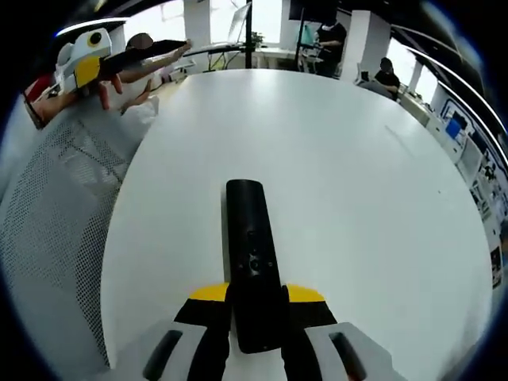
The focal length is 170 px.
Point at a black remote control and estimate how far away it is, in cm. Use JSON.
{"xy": [256, 291], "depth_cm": 10.1}
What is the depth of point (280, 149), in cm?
21.7
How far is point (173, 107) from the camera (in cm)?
30.4
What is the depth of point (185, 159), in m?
0.202
